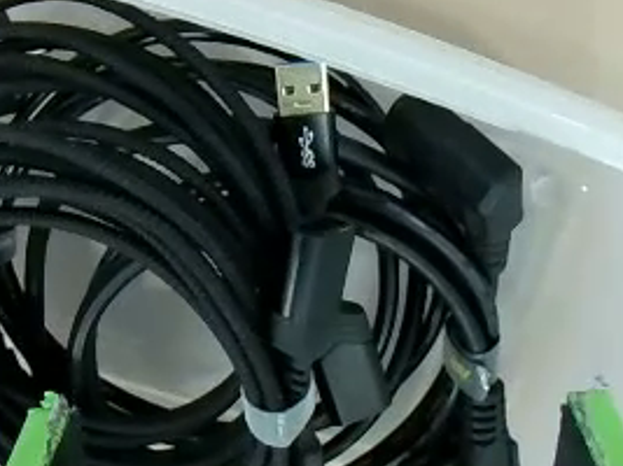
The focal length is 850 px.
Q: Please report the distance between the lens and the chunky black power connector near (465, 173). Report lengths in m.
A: 0.210
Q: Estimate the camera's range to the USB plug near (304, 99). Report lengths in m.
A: 0.197
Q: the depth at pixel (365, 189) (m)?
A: 0.217
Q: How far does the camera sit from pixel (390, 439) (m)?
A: 0.273
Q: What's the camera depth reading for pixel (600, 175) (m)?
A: 0.278
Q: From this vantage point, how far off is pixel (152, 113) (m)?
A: 0.199
